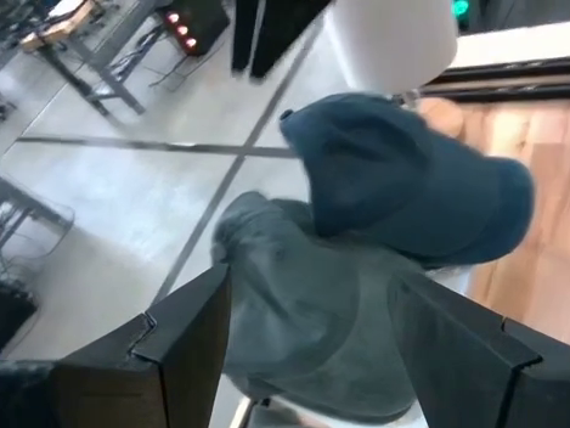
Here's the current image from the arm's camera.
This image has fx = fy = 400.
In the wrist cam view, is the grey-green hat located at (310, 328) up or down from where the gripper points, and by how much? A correction of 13.0 cm down.
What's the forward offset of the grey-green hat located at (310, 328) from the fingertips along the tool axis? That'd be 16.8 cm.
